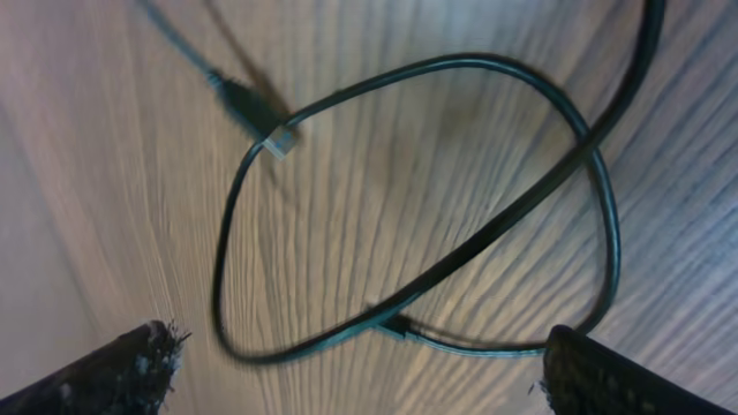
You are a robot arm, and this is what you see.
(1) Between the point at (x=218, y=98) and the point at (x=234, y=299), what's the distance? Answer in millimeters. Answer in JSON.
Solution: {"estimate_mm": 161}
(2) Given the point at (x=720, y=28) and the point at (x=218, y=98), return the one farther from the camera. Answer in JSON.
Solution: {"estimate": "point at (x=218, y=98)"}
(3) Say the depth of the point at (x=333, y=274). Answer in millimeters. Answer in JSON.
Solution: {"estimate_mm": 228}
(4) Nearer to camera: the point at (x=349, y=264), or the point at (x=234, y=299)? Answer in JSON.
Solution: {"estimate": "point at (x=349, y=264)"}
